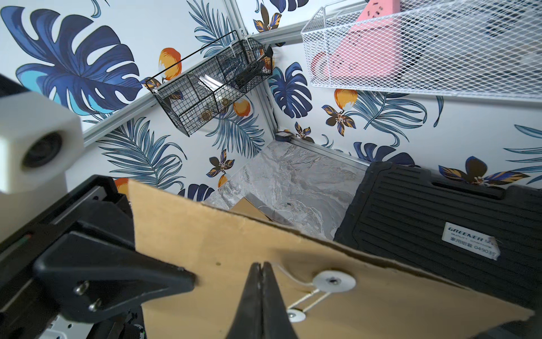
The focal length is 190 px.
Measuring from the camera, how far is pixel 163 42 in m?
0.566

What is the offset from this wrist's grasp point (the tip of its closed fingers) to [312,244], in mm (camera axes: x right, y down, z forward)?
(25, -13, 1)

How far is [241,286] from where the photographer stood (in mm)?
125

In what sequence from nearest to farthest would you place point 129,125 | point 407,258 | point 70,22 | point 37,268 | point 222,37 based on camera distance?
point 37,268, point 407,258, point 70,22, point 129,125, point 222,37

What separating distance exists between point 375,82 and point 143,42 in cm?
60.4

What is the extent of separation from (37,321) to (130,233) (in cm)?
6.1

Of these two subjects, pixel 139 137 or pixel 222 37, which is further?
pixel 222 37

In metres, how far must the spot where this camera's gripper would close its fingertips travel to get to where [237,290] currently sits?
0.048

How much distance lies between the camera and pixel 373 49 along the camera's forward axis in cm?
31.2

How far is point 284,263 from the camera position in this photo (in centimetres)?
10.7

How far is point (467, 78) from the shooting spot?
241 millimetres

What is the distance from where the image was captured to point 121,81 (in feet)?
1.752

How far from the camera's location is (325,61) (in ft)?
1.255

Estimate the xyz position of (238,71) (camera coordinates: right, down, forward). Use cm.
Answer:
(-9.1, -33.0, 71.0)

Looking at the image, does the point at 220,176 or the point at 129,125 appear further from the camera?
the point at 220,176

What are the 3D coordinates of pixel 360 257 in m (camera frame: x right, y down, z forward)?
(0.052, 0.046, 0.101)

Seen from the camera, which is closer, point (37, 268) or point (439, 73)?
point (37, 268)

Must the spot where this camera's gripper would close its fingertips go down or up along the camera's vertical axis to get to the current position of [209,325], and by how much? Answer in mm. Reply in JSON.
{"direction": "down", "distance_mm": 83}

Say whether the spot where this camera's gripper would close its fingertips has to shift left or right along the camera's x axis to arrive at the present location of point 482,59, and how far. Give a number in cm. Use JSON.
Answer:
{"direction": "right", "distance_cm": 26.3}

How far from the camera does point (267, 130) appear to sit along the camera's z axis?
36.23 inches

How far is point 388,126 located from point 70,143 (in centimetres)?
61.6

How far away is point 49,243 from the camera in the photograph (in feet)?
0.361

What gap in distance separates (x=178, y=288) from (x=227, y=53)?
704mm

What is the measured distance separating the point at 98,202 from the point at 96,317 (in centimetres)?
7.3

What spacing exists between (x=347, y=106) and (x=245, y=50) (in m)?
0.410

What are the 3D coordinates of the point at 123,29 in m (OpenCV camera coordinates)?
(-0.372, -0.338, 0.504)

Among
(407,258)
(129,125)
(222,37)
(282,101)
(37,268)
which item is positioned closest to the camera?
(37,268)
